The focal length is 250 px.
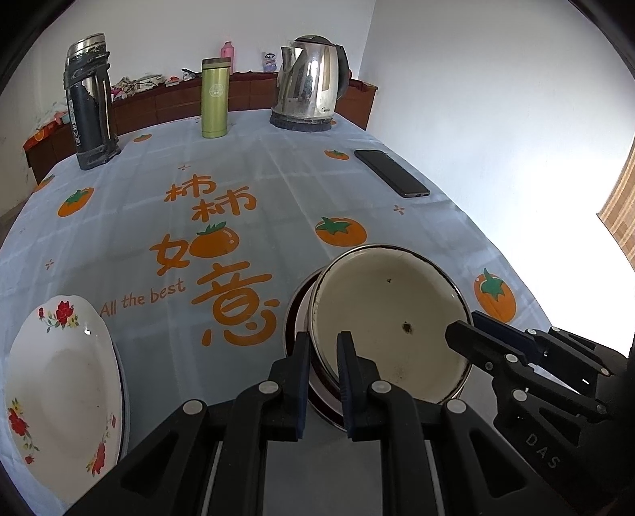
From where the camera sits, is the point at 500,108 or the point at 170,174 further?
the point at 500,108

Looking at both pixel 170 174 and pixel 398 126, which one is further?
pixel 398 126

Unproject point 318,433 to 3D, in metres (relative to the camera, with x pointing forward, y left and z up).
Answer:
(0.144, -0.001, -0.124)

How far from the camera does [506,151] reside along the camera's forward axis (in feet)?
3.410

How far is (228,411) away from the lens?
0.068 m

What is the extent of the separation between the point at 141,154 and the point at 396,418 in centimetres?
58.8

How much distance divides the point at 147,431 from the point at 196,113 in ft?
7.394

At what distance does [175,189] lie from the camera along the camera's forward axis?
31.3 centimetres

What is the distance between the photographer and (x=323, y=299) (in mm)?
137

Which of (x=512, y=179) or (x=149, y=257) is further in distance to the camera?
(x=512, y=179)

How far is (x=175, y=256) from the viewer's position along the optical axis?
232 millimetres

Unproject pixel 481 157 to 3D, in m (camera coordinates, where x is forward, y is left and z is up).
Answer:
(1.224, -1.028, 0.655)

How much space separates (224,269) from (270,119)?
492 mm

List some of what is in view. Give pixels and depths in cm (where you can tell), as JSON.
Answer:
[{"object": "black phone", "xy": [390, 172], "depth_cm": 42.1}, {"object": "green flask", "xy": [216, 98], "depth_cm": 40.0}, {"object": "dark thermos", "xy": [89, 103]}, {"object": "cream enamel bowl", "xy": [390, 316], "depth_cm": 16.1}, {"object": "steel kettle", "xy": [310, 90], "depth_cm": 48.0}]

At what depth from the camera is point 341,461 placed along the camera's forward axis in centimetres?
13.0

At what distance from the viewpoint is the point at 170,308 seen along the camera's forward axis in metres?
0.191

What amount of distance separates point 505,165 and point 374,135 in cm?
144.2

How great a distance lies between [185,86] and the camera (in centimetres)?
144.7
